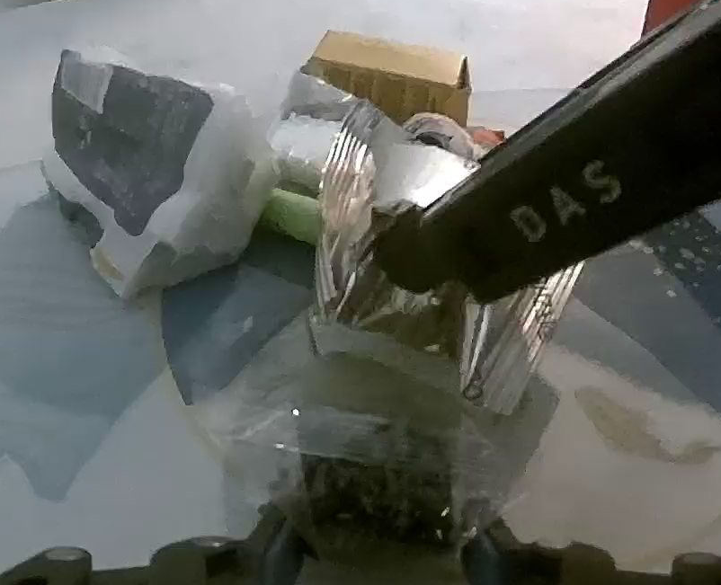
Query: Compare the depth of the spot at pixel [558, 389] and the spot at pixel [209, 49]. Which is farther?
Result: the spot at pixel [209, 49]
Query: please estimate depth for the spot at pixel [116, 17]
Use cm. Spell it out.
Result: forty-two centimetres
Query: Where along the depth axis is the spot at pixel [262, 281], counting from the camera in cm? Spell it out.
Result: twenty-three centimetres
Query: How much distance separates the camera from the spot at pixel [226, 320] in cm? Spell it out.
Result: twenty-one centimetres
Query: Report the depth value at the spot at pixel [291, 482]. Use cm. Spell it out.
Result: twelve centimetres
Query: What distance is the spot at pixel [236, 16] from the camera at in cm? Spell it out.
Result: forty-five centimetres
